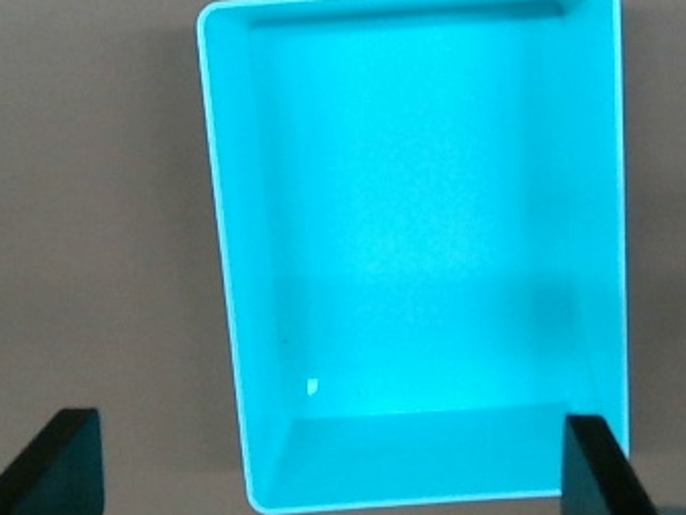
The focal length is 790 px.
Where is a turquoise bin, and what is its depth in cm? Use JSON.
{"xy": [416, 141], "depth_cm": 55.8}
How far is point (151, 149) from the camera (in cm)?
56.2
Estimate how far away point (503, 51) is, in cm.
54.9
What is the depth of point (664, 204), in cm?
56.8
